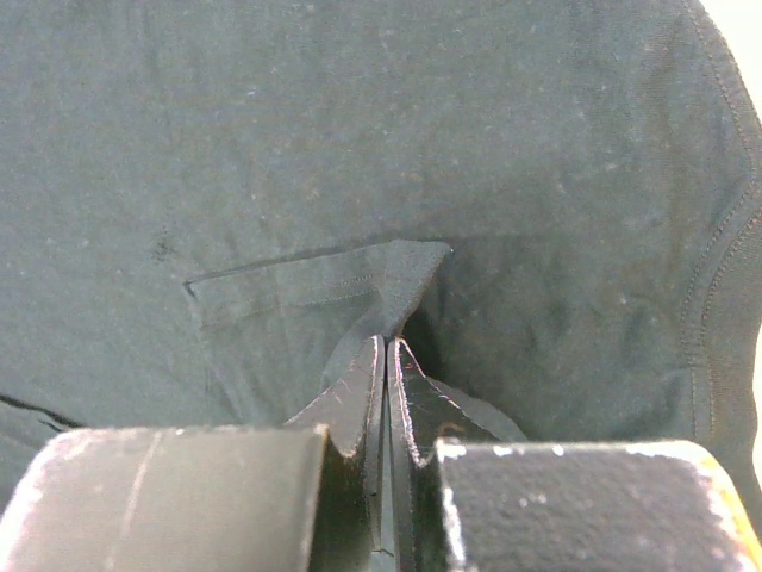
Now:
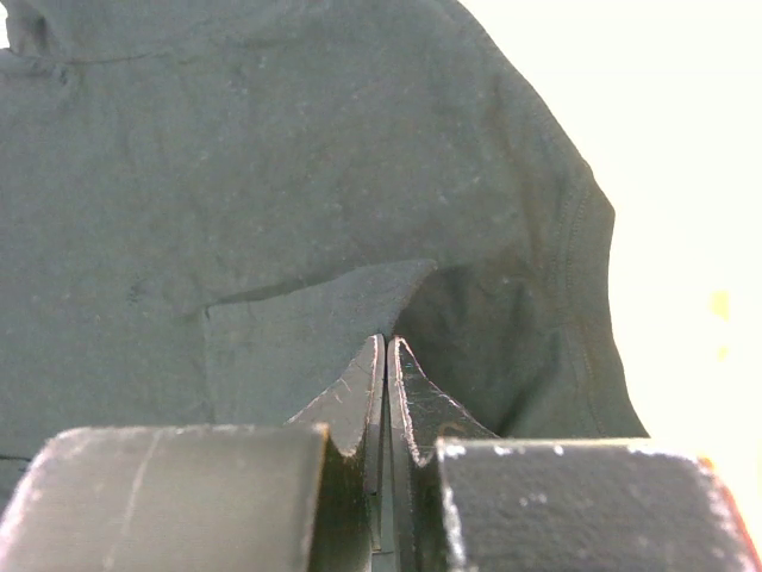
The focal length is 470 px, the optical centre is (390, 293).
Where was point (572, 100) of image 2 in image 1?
out of view
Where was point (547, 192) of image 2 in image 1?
[706, 194]
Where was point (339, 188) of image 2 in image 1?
[423, 154]
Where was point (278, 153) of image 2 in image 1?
[347, 97]
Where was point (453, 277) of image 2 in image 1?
[555, 286]
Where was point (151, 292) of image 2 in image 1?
[180, 252]
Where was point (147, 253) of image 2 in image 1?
[176, 205]
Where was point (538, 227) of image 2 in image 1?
[683, 238]
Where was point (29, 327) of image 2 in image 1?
[44, 271]
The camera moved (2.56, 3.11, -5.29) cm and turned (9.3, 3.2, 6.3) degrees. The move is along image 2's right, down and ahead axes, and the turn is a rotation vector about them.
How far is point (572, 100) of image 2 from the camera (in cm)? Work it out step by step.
In image 1: out of view, so can't triangulate
Depth ≈ 22.9 cm
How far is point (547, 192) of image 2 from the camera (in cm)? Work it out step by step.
In image 1: (706, 194)
Lens distortion: small
Corrected for the turn = (706, 194) rotated by (-9.3, -3.2, -6.3) degrees = (654, 243)
Shift in x = 654 − 547 = 107 px
Pixels from centre = 654 − 390 = 264 px
Depth = (focal length × move right − pixels from centre × move ahead) / shift = (470 × 2.56 − 264 × (-5.29)) / 107 = (1203.2 − (-1396.56)) / 107 = 2599.76 / 107 = 24.3 cm
